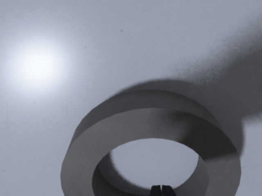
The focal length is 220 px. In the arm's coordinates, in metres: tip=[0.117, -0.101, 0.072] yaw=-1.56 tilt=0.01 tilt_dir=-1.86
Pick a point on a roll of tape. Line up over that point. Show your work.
Roll of tape: at (150, 122)
Where the gripper would land: (154, 144)
Gap right in the picture: about -0.006 m
Gap up in the picture: about 0.034 m
Picture right, in the arm's axes = (cos(yaw), sin(yaw)) = (cos(-1.56), sin(-1.56)) = (0.011, -1.000)
Picture up, in the arm's axes = (-sin(yaw), cos(yaw)) = (1.000, 0.011)
Move = gap right * picture right + gap up * picture up = -0.006 * (0.011, -1.000) + 0.034 * (1.000, 0.011) = (0.034, 0.006) m
Target = tip + move = (0.117, -0.101) + (0.034, 0.006) = (0.151, -0.095) m
Distance to move = sqrt(0.034^2 + 0.006^2) = 0.035 m
Lined up to begin with (within 0.02 m)? 0.035 >= 0.02, so no
